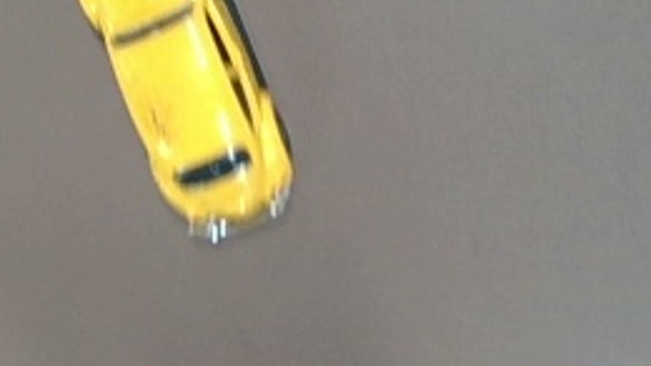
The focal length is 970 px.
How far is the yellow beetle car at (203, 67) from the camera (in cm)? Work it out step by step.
True size ≈ 4.3 cm
Opposite edges: (126, 100), (248, 48)
Size in pixels = √((248 − 126)² + (100 − 48)²) = 133 px
Distance from the camera = focal length × true size ÷ size in pixels = 970 × 4.3 ÷ 133 = 31.4 cm
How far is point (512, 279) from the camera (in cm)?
32.5
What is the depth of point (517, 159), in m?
0.317
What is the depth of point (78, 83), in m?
0.335
